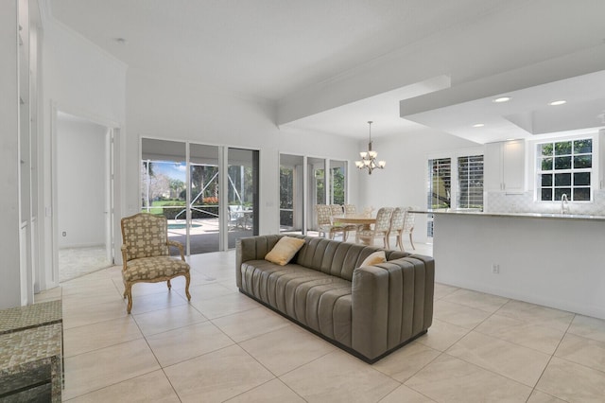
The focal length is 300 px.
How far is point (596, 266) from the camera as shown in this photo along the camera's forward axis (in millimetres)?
3172

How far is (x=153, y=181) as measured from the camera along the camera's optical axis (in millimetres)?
5648

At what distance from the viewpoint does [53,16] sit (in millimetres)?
3777

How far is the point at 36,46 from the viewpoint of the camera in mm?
3539

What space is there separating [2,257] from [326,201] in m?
7.32

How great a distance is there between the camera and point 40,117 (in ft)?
12.3

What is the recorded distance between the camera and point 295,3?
11.2 ft

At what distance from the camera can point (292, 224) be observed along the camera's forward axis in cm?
812

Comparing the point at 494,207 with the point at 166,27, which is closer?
the point at 166,27

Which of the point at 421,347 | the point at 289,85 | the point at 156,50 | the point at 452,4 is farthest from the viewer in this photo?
the point at 289,85

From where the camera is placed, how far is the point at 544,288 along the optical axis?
347 centimetres

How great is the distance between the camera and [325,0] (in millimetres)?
3352

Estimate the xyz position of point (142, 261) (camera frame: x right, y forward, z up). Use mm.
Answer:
(-1832, 3439, -686)

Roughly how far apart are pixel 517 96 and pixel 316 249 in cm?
285

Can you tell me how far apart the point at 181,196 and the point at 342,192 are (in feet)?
15.7

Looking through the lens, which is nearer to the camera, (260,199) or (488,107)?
(488,107)

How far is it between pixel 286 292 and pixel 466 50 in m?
3.67

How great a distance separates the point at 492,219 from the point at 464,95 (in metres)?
1.63

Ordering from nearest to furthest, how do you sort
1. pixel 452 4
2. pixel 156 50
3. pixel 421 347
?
pixel 421 347
pixel 452 4
pixel 156 50

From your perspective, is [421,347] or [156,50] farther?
[156,50]

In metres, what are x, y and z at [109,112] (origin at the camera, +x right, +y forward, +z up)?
(-3.11, 4.84, 1.44)

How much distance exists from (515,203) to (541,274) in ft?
9.58

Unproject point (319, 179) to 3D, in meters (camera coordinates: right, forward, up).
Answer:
(0.50, 8.58, 0.63)
